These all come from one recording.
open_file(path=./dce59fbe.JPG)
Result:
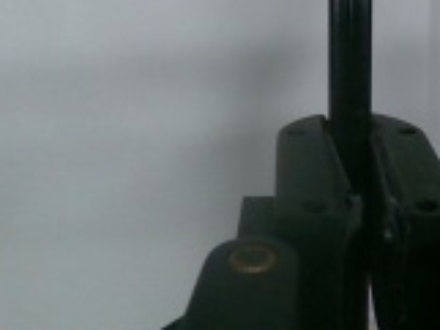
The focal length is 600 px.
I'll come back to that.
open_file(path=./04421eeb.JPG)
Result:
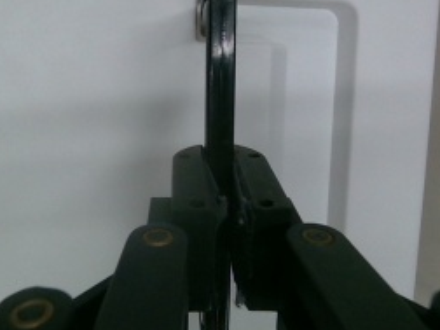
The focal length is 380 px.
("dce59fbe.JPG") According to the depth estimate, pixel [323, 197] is 8.2 cm from the camera.
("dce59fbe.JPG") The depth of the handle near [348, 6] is 9.0 cm.
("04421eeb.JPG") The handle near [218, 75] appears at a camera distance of 9.2 cm.
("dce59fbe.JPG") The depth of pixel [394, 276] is 8.1 cm.
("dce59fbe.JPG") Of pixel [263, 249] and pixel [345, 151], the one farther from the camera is pixel [345, 151].
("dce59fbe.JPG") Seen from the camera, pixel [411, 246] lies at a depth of 7.7 cm.
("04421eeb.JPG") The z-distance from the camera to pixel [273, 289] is 8.3 cm.
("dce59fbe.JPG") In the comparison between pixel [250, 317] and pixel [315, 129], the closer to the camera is pixel [250, 317].
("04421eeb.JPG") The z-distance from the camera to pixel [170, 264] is 6.5 cm.
